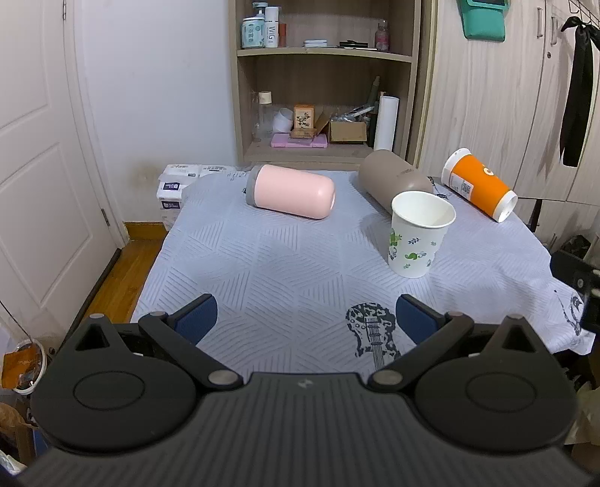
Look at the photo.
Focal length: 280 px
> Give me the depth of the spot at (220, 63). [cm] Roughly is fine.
91
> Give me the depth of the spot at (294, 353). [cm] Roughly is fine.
22
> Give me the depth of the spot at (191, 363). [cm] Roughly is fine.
6
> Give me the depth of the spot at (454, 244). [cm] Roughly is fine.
35
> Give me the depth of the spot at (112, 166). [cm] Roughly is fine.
116
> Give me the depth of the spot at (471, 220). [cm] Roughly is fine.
40
